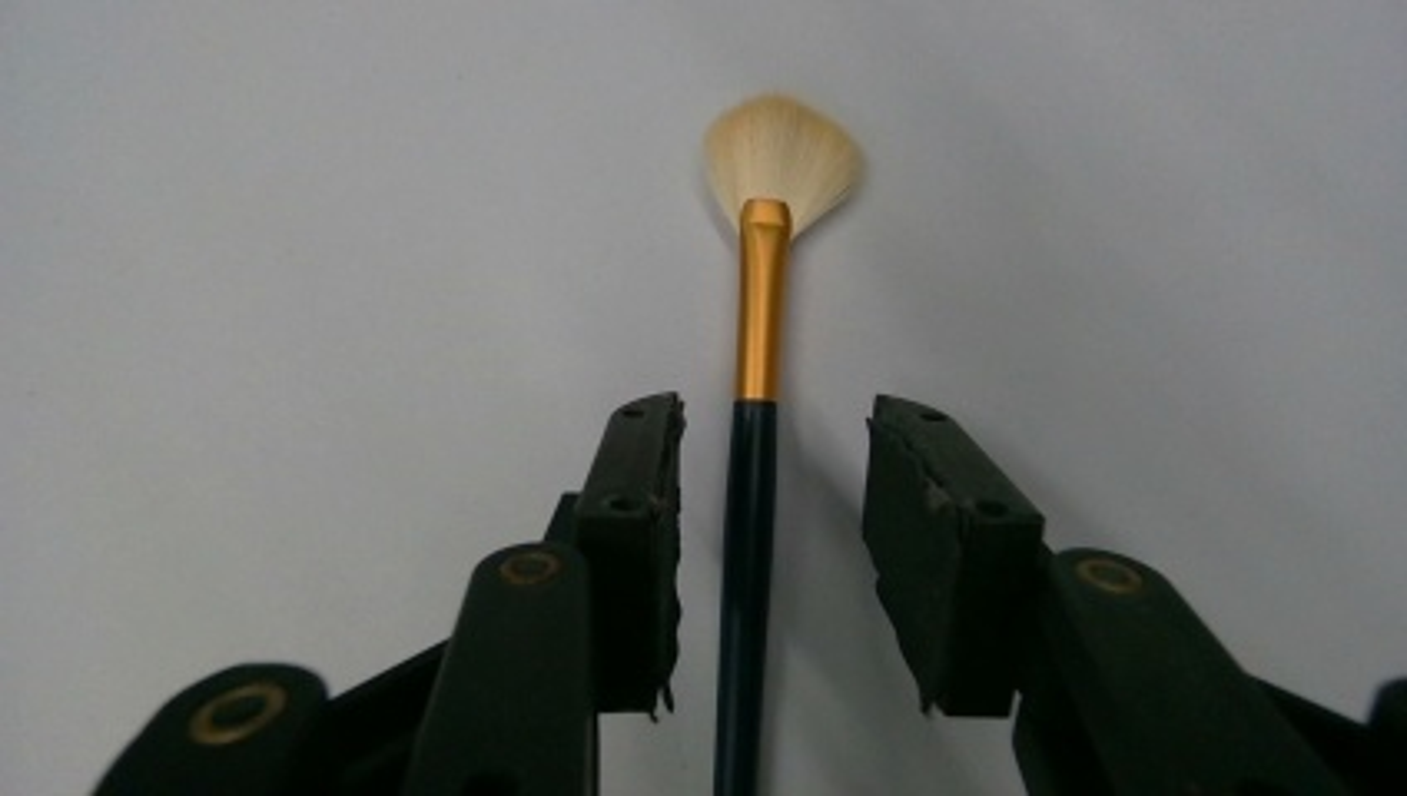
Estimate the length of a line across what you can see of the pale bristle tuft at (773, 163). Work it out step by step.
Real size ~ 2.4 cm
Opposite edges: (721, 203), (830, 122)
Size in pixels = sqrt((830 - 721)**2 + (203 - 122)**2) = 136 px
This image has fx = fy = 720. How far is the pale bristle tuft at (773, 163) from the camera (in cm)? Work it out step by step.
Depth = focal length * real size / size in pixels = 720 * 2.4 / 136 = 12.7 cm
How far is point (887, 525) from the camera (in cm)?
8.8
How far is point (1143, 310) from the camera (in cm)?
12.1
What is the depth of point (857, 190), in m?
0.129
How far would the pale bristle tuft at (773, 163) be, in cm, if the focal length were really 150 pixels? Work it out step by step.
Depth = focal length * real size / size in pixels = 150 * 2.4 / 136 = 2.6 cm
